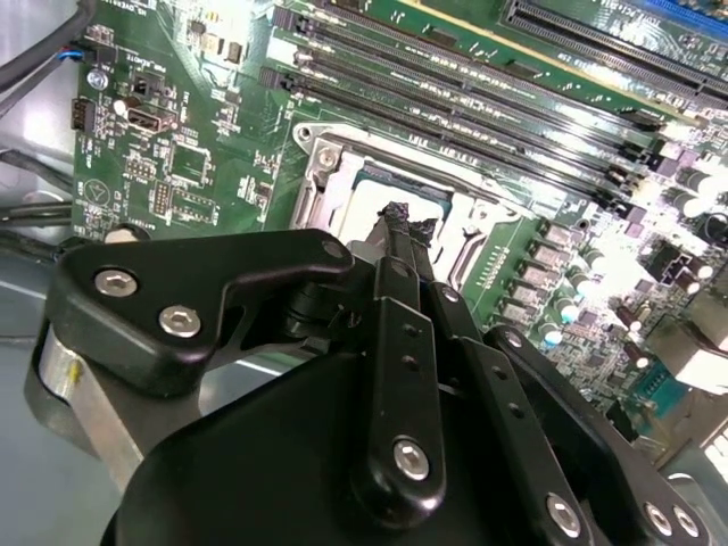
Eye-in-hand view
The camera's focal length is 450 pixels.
Operator: Say the depth of the cpu cover seen at <324, 181>. Answer in a sentence.
Robot: The z-distance from the camera to the cpu cover seen at <324, 181> is 19.4 cm.
Operator: Is the spot at pixel <123, 200> further away from the camera than the spot at pixel <320, 320>?
Robot: yes
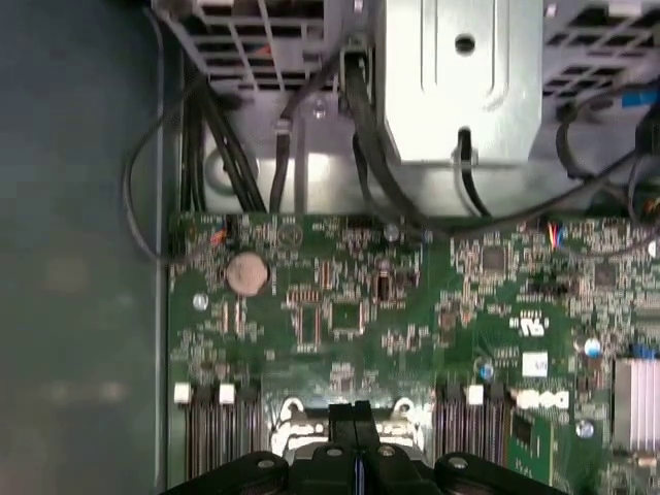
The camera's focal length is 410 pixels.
Operator: Say the depth of the spot at pixel <216, 420>. Answer in a sentence.
Robot: The z-distance from the camera to the spot at pixel <216, 420> is 20.0 cm.
Operator: Is the silver drive cage seen at <464, 81> further away from the camera than the green motherboard seen at <340, 299>?
Robot: no
